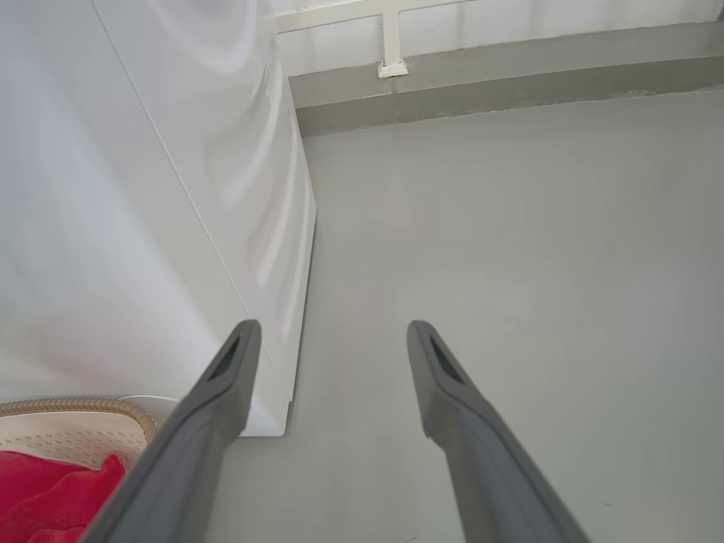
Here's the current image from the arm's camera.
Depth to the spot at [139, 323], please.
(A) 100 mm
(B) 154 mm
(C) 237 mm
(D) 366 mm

(C) 237 mm

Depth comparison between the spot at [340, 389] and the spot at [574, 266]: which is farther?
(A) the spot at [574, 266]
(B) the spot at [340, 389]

(A) the spot at [574, 266]

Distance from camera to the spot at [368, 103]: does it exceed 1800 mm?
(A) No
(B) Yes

(A) No

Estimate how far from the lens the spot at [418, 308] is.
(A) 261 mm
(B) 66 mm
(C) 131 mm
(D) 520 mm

(D) 520 mm

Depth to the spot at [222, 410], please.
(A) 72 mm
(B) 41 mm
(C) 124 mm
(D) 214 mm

(A) 72 mm

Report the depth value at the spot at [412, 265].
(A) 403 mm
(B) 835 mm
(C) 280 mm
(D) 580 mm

(D) 580 mm

